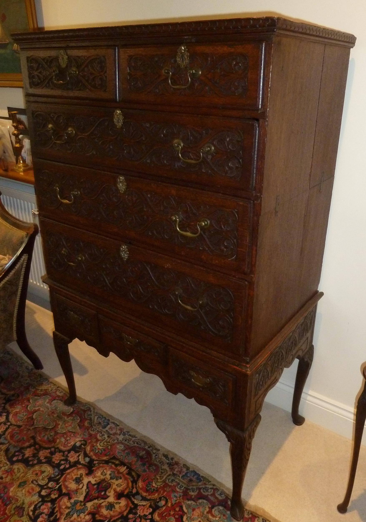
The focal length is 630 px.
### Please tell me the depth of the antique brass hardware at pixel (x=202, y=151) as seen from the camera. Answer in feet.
5.7

